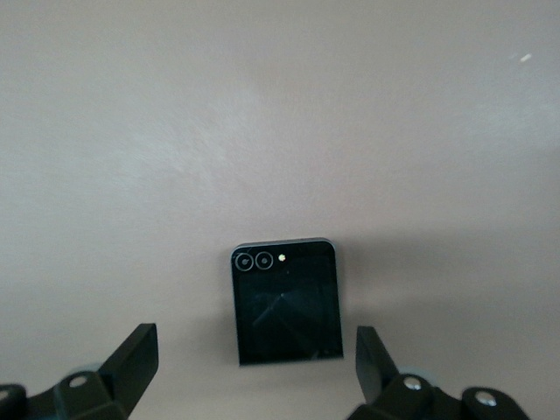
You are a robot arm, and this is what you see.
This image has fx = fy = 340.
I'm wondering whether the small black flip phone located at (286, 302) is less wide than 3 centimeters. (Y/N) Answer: N.
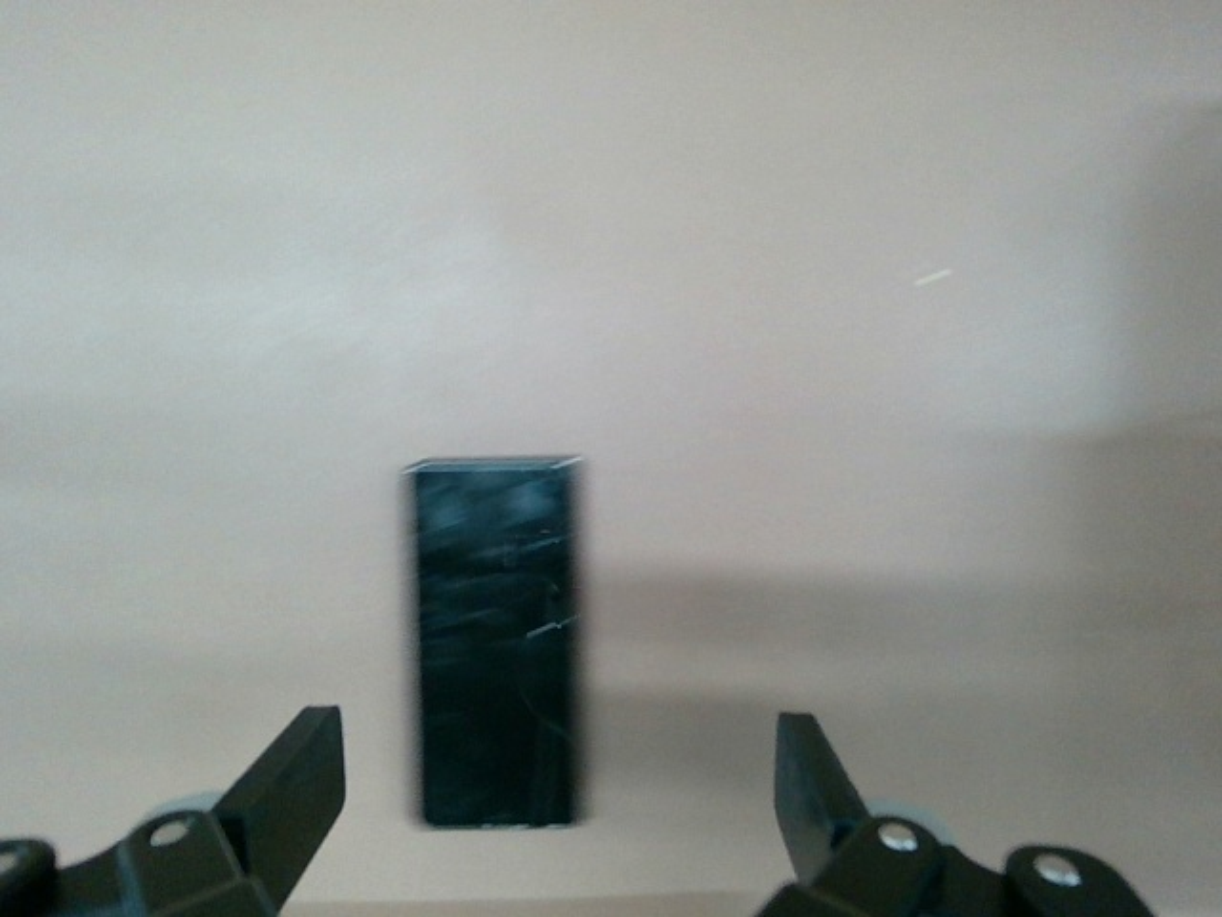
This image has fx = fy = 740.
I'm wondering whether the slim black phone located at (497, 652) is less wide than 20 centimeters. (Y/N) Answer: Y.
